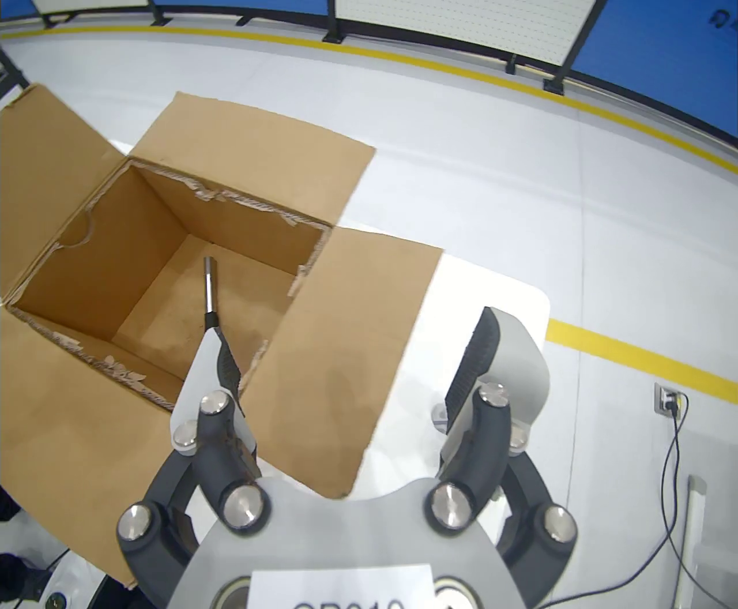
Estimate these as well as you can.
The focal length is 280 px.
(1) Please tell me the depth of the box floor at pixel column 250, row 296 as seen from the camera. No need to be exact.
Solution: 45 centimetres.
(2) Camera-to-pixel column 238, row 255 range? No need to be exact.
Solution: 48 centimetres.
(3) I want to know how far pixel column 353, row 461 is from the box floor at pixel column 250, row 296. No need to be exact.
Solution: 32 centimetres.
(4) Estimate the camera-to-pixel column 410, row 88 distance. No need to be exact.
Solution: 166 centimetres.
